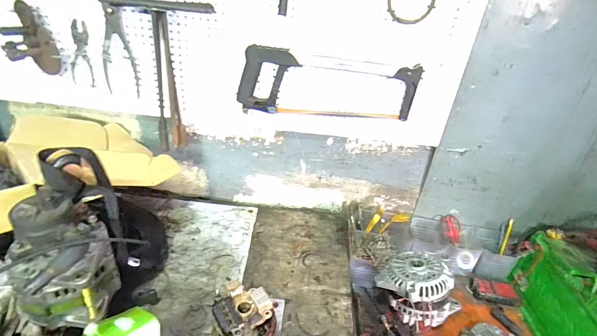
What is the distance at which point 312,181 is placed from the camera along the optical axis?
96.5 centimetres

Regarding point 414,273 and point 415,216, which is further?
point 415,216

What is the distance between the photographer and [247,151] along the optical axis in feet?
3.052

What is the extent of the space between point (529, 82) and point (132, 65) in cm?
90.1

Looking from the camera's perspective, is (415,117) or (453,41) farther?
(415,117)

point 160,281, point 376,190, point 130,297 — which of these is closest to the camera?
point 130,297

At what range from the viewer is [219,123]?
0.891 m

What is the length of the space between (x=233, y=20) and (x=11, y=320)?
2.224 ft

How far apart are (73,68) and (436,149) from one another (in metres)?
0.897

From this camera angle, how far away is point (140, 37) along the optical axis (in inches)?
29.90

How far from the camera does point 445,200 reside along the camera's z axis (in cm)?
95.6

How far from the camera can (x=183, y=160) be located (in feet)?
3.086

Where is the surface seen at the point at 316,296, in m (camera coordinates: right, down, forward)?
(0.038, 0.272, 0.728)

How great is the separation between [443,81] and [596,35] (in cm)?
30.4

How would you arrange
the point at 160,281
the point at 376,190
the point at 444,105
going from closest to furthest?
the point at 160,281
the point at 444,105
the point at 376,190

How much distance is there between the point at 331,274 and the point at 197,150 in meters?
0.481

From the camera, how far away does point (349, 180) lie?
3.165ft

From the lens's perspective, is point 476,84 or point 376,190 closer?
point 476,84

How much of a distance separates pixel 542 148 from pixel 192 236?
0.889 meters

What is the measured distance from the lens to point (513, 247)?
908mm

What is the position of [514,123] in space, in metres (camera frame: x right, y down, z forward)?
(0.516, -0.106, 0.817)

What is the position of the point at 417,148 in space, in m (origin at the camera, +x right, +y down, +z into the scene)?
(0.309, -0.052, 0.893)

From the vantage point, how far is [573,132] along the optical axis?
821mm
